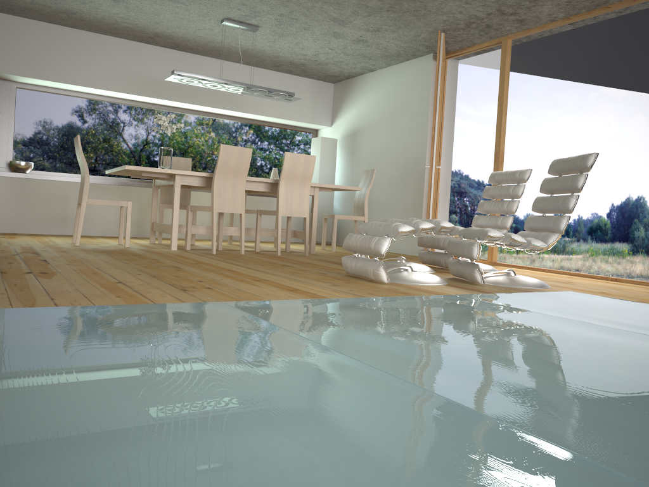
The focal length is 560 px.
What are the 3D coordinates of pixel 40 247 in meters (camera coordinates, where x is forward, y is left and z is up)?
(4.74, 2.39, -0.18)

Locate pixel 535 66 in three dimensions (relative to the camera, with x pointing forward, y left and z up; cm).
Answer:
(568, -214, 161)

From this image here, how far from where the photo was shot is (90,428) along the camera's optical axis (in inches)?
39.9

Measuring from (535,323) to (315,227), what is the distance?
378 cm

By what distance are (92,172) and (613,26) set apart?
20.0 ft

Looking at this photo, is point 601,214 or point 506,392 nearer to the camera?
point 506,392

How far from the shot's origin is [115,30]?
21.8 ft

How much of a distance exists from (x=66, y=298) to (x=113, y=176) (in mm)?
5406

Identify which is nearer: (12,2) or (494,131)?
(12,2)

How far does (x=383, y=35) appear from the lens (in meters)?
6.21

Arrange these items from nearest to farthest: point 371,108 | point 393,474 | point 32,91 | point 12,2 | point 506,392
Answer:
point 393,474
point 506,392
point 12,2
point 32,91
point 371,108

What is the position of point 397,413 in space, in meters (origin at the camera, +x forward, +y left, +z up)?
(1.19, -0.16, -0.40)

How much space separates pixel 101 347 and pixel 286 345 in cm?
53

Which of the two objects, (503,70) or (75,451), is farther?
(503,70)

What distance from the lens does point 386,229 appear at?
12.1 ft

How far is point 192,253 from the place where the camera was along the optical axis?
5.06m

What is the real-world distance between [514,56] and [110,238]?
4.92m

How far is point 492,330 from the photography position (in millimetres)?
2224

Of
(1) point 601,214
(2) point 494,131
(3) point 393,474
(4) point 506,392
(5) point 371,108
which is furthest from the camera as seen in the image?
(2) point 494,131

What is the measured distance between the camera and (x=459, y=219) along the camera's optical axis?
2119 centimetres

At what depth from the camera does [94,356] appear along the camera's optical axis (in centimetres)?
149

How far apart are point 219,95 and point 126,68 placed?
1241mm

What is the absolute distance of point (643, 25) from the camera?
4776 millimetres
